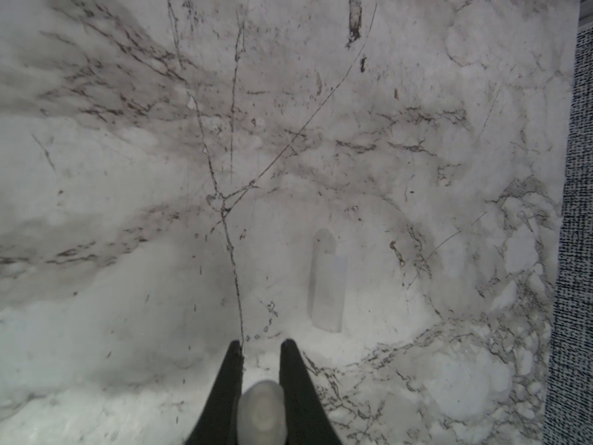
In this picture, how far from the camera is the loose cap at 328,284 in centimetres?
In camera coordinates, the loose cap at 328,284 has a depth of 14 cm.

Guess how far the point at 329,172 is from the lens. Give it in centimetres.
The camera is separated from the point at 329,172 by 14 cm.

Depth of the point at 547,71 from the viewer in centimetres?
The point at 547,71 lies at roughly 26 cm from the camera.

